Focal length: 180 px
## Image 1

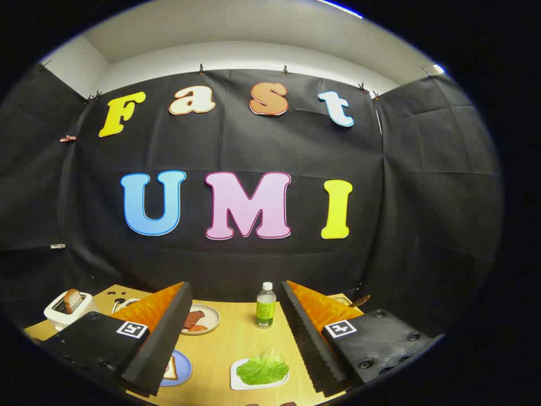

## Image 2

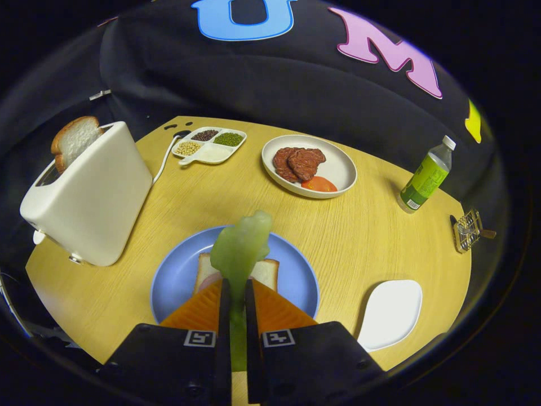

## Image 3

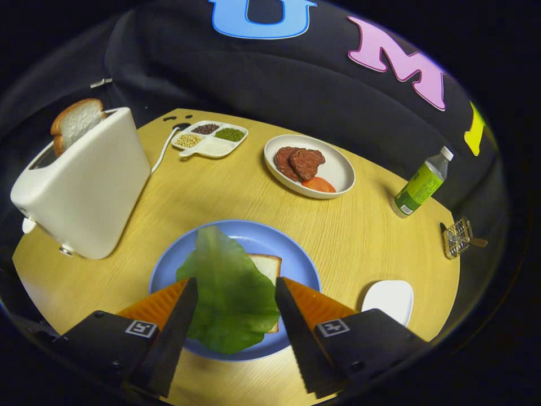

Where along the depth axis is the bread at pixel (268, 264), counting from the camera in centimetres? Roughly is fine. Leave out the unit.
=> 21
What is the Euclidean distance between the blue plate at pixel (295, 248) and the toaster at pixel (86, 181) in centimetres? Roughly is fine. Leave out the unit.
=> 27
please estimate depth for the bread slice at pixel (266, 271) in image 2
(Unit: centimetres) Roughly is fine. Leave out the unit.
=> 21
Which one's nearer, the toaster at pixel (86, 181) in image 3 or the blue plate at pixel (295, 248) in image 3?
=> toaster
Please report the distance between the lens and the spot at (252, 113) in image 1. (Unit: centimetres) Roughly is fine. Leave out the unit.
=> 78
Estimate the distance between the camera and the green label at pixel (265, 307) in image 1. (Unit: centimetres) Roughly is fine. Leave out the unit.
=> 48
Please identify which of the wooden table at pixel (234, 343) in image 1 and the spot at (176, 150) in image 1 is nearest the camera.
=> wooden table at pixel (234, 343) in image 1
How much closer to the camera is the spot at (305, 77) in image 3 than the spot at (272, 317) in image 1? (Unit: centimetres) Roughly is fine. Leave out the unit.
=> 9
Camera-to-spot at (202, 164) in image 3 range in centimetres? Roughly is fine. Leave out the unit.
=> 35
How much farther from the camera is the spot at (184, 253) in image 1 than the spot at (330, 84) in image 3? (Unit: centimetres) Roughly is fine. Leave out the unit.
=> 31
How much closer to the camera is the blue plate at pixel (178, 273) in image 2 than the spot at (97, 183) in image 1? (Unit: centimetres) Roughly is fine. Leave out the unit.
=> 44
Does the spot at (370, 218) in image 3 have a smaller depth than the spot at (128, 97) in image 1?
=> Yep.
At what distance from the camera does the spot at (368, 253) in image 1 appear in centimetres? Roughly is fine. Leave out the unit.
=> 87
